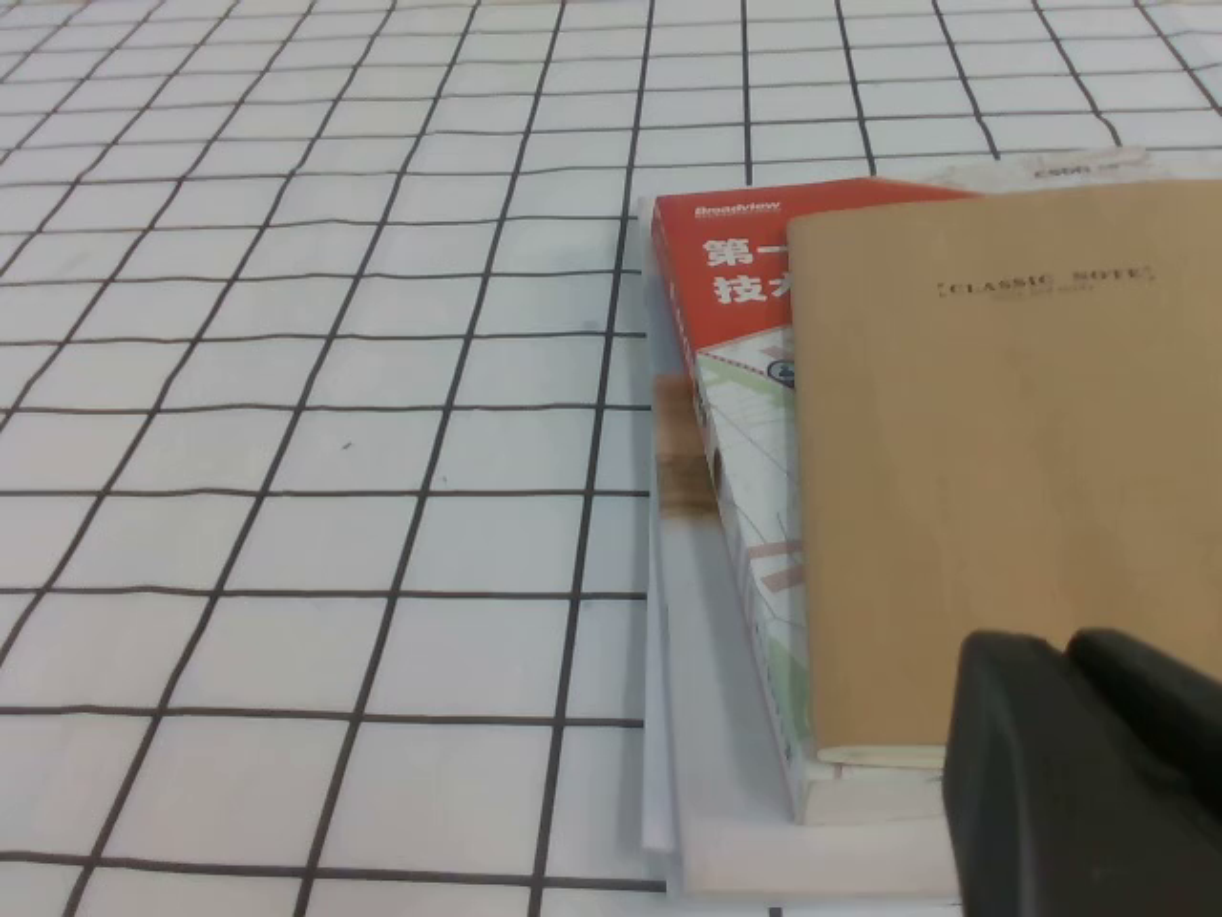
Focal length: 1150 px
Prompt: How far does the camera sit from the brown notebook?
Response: 289 millimetres.

